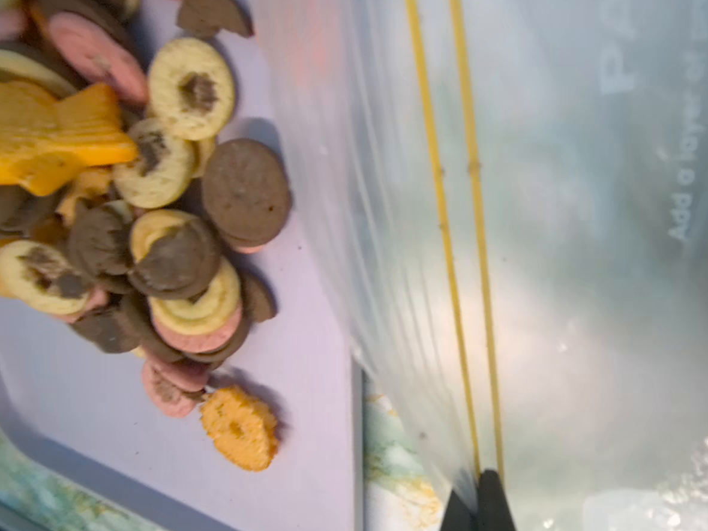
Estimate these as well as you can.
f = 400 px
Q1. Camera-to-spot at (633, 375) range in centimetres? Roughly is fine.
A1. about 11cm

Q2. How far does the spot at (256, 110) lie from the point of view of this shot in centimetres? Roughly is fine.
A2. about 15cm

Q3. If you stretched a string from the spot at (447, 486) straight to the ziploc bag near (612, 211), how long would it be in centimetres? Roughly is fine.
A3. about 11cm

Q4. How far is the ziploc bag near (612, 211) from me, looking through this camera in centimetres? Roughly is fine.
A4. about 10cm

